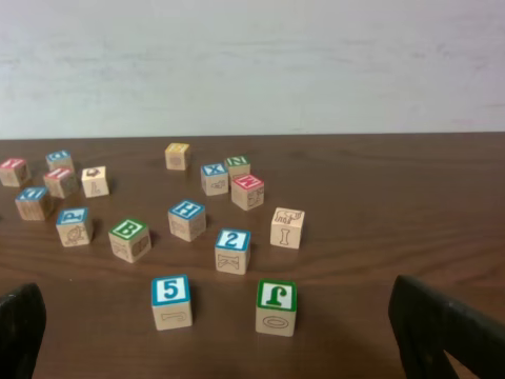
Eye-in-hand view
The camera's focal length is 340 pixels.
Suppose someone pokes the cube at x=130, y=235 so it slides left in the picture; does it go away from the centre or toward the centre of the frame?
A) toward the centre
B) away from the centre

B

Turning the picture a quarter turn clockwise, is the wooden block at x=287, y=219 then above or below the cube at x=130, y=235?
A) below
B) above

A

